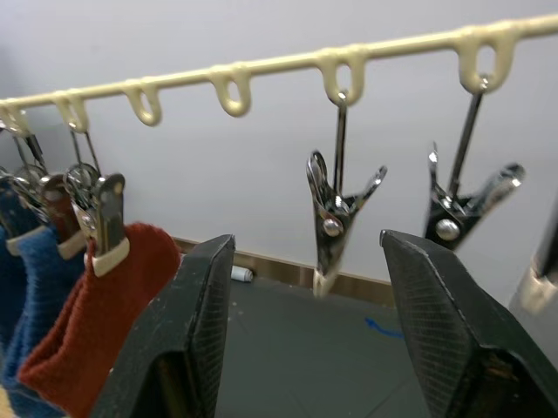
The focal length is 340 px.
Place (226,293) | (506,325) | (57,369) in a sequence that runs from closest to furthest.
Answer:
(506,325) < (226,293) < (57,369)

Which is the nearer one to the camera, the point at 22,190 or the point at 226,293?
the point at 226,293

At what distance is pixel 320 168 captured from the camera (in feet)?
0.53

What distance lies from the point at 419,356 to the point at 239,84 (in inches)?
6.60

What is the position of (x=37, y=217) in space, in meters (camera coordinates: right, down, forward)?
(-0.134, 0.006, 0.188)

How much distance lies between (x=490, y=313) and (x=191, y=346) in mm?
57

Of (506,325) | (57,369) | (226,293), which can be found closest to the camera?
(506,325)

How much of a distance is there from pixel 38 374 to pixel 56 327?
2.0cm

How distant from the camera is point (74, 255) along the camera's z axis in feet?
0.63

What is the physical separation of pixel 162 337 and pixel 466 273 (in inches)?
2.56

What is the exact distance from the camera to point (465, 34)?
160 millimetres

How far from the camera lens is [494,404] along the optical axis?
61 millimetres

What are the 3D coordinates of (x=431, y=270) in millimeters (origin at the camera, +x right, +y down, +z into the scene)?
(34, 14, 75)

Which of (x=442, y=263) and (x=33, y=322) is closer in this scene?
(x=442, y=263)

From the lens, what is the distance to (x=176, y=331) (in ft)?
0.20

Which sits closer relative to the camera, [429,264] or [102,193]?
[429,264]

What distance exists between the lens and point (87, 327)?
17.0 centimetres

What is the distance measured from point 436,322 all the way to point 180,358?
0.171 ft

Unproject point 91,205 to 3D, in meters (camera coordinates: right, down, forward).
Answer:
(-0.092, 0.000, 0.167)

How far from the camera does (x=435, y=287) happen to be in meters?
0.07

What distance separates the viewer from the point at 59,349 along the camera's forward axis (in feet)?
0.52

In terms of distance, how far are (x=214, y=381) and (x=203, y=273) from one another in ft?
0.08

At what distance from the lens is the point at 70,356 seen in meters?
0.16
